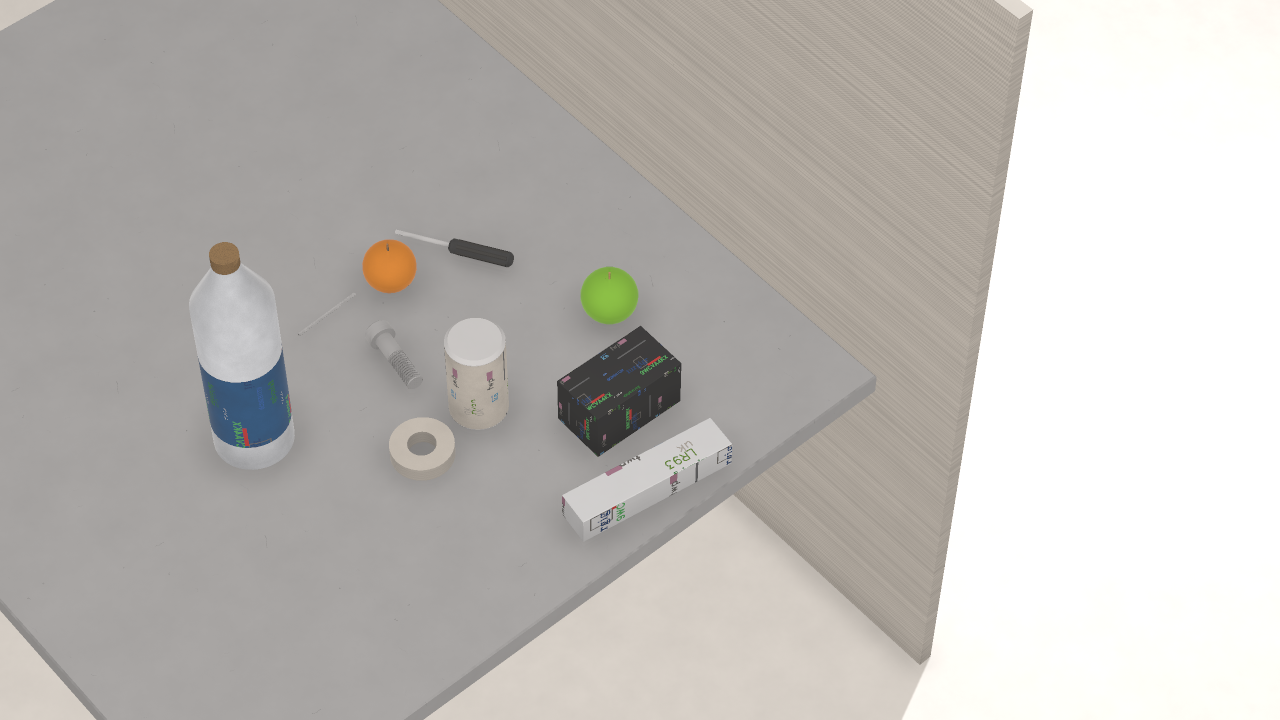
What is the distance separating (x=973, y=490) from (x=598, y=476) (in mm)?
1074

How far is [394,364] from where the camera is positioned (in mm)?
3217

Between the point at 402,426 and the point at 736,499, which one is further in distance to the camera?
the point at 736,499

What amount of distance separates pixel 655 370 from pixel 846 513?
724 mm

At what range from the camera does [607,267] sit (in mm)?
3258

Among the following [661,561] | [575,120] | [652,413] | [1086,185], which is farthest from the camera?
[1086,185]

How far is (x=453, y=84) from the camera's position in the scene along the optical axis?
3.502m

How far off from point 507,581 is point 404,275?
1.329ft

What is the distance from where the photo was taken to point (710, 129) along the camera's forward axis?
3533 mm

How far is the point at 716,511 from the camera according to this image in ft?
13.206

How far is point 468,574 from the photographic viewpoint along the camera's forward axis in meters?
3.071

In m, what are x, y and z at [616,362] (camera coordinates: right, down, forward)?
(-0.025, 0.003, 3.157)

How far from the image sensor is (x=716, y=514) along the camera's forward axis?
4.022m

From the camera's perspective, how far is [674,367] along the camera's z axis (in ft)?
10.348

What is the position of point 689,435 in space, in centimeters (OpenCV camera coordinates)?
(5.3, 8.1, 313.8)

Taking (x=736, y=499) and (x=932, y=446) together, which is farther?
(x=736, y=499)

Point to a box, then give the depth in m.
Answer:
(646, 479), 3.102 m

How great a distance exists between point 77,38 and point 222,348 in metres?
0.722
